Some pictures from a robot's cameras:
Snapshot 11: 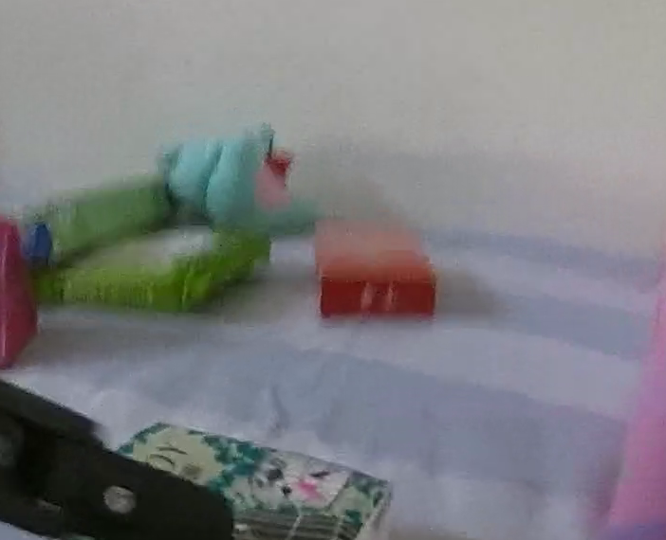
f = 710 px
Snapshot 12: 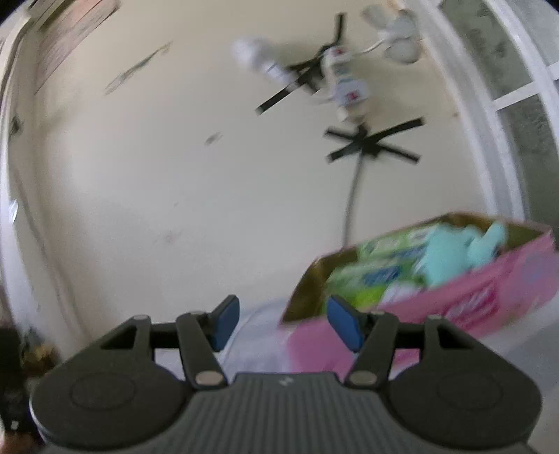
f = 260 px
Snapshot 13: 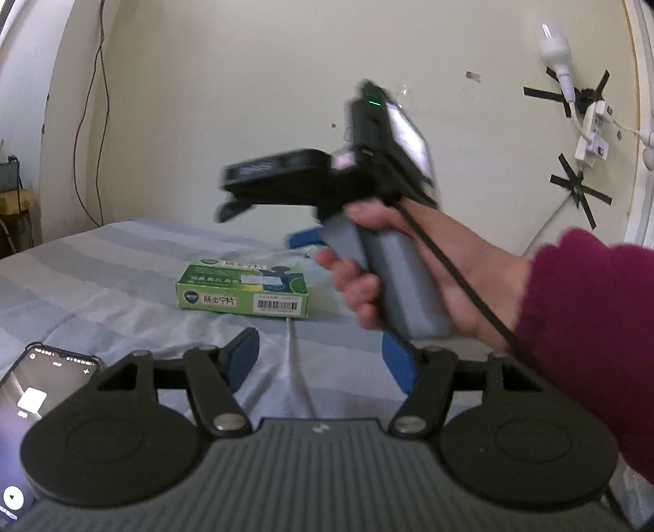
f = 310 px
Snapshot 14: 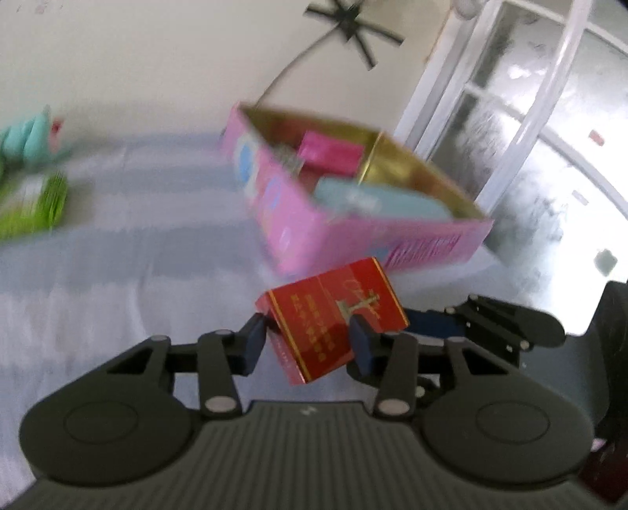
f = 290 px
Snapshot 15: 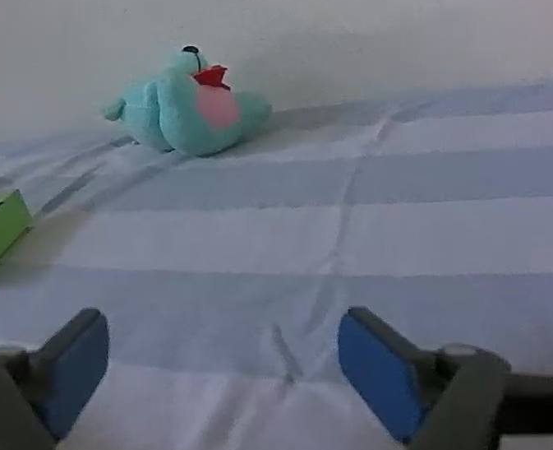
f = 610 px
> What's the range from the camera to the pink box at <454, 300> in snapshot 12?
0.187 m from the camera.
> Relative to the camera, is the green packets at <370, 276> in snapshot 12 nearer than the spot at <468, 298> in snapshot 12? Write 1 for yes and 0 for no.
0
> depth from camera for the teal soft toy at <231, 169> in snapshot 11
0.446 m from the camera.
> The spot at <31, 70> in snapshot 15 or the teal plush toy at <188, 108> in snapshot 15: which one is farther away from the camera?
The spot at <31, 70> in snapshot 15 is deeper.
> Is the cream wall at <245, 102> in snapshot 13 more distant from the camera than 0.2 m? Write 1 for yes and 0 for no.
1
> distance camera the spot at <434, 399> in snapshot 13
That's 0.068 m.
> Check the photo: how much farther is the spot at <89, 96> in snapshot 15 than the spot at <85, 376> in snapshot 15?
It's 0.441 m deeper.
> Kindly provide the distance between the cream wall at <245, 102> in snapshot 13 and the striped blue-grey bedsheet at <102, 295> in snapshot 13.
Around 0.401 m, point to point.
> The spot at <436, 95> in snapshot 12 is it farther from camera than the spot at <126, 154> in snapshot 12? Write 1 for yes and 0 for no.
0
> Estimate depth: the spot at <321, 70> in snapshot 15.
Estimated at 0.472 m.
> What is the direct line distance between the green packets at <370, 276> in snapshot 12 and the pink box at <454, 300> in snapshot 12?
Looks like 0.140 m.
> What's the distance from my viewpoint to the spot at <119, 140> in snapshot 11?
0.607 m or so.
